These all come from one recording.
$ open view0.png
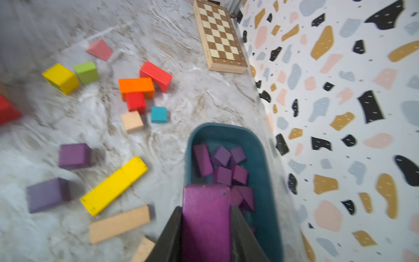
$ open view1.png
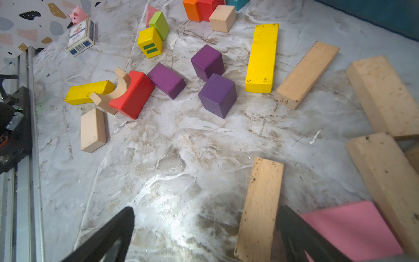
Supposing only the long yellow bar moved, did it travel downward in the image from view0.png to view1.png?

No

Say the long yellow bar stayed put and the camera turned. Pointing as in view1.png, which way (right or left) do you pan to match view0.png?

Right

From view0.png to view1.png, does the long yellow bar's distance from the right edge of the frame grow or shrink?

Shrink

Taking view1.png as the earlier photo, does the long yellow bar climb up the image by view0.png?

No

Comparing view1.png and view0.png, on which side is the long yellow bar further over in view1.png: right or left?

Right

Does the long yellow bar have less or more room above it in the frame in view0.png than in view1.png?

More

